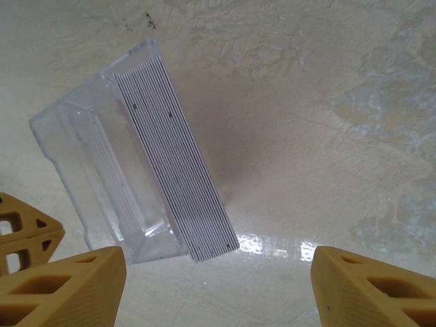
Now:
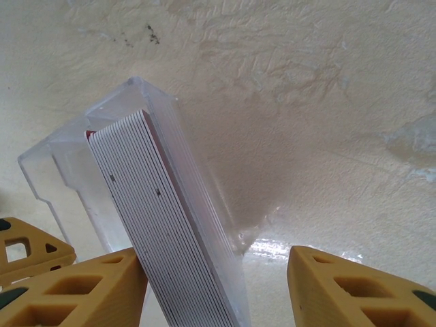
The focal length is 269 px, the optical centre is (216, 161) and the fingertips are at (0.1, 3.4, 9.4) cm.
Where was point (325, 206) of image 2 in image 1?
[290, 159]
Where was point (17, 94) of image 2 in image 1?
[17, 72]
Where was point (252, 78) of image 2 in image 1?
[232, 57]
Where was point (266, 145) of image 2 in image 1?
[244, 111]
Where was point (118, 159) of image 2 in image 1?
[140, 92]
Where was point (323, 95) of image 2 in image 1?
[287, 71]
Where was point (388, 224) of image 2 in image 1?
[337, 171]
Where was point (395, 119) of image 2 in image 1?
[338, 88]
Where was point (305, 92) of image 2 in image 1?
[273, 69]
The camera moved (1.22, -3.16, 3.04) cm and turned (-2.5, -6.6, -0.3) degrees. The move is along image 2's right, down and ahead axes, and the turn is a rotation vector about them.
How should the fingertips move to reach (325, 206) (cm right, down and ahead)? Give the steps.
Match in image 1: (290, 159)
Lens distortion: small
Corrected for the turn = (290, 159) rotated by (2.5, 6.6, 0.3) degrees = (325, 147)
Disparity in y = 147 - 206 = -59 px
Pixels from centre = 147 - 161 = -14 px
Depth = (focal length * move down - pixels from centre * move ahead) / disparity = (269 * (-3.16) - (-14) * 3.04) / (-59) = (-850.04 - (-42.56)) / (-59) = -807.48 / (-59) = 13.7 cm
Right of the camera = (x - centre x) * depth / focal length = (325 - 216) * 13.7 / 269 = 5.6 cm
Down from the camera = (y - centre y) * depth / focal length = (206 - 161) * 13.7 / 269 = 2.3 cm
Offset = (right, down, depth) - fingertips = (5.6, 2.3, 13.7) - (0.1, 3.4, 9.4) = (5.5, -1.1, 4.3) cm
Between the fingers? no
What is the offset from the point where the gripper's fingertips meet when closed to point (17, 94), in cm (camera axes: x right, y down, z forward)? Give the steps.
Match in image 1: (17, 72)
Lens distortion: small
Corrected for the turn = (17, 72) rotated by (2.5, 6.6, 0.3) degrees = (59, 65)
Disparity in x = 59 - 17 = 42 px
Pixels from centre = 59 - 216 = -157 px
Depth = (focal length * move right - pixels from centre * move ahead) / disparity = (269 * 1.22 - (-157) * 3.04) / 42 = (328.18 - (-477.28)) / 42 = 805.46 / 42 = 19.2 cm
Right of the camera ~ -14.4 cm
Down from the camera ~ -4.9 cm
Offset = (right, down, depth) - fingertips = (-14.4, -4.9, 19.2) - (0.1, 3.4, 9.4) = (-14.5, -8.3, 9.8) cm
Between the fingers? no
